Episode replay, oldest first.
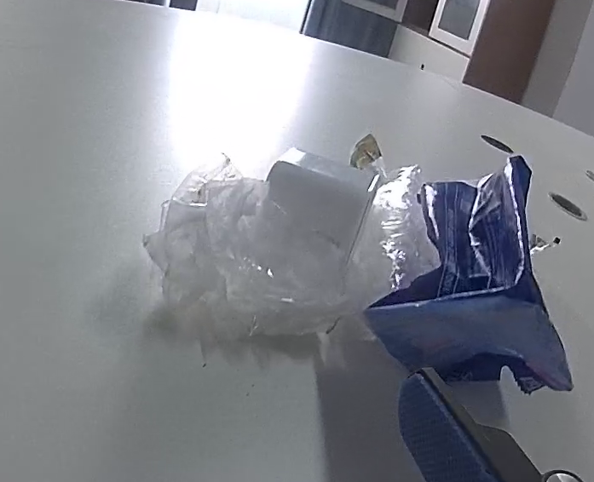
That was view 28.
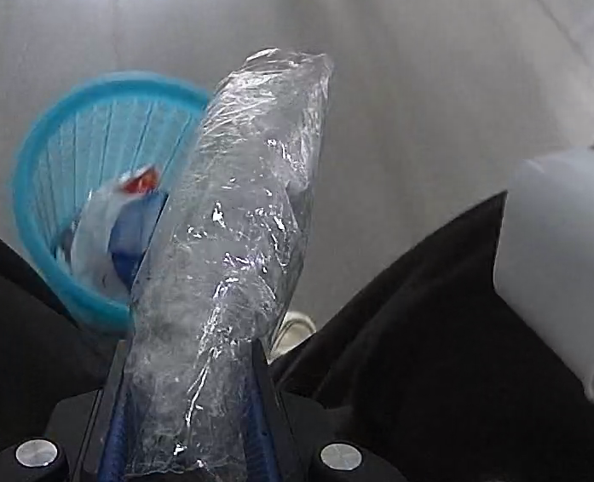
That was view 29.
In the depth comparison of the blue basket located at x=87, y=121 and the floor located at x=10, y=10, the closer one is the blue basket.
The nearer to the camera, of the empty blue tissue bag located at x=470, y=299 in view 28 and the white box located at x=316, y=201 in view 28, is the empty blue tissue bag.
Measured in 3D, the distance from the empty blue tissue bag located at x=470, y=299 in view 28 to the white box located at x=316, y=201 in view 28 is 11 cm.
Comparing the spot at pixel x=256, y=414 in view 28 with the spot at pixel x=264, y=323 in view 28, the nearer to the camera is the spot at pixel x=256, y=414 in view 28.
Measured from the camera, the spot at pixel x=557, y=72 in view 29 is 156 cm away.
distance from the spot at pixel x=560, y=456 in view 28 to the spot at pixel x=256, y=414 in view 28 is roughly 17 cm
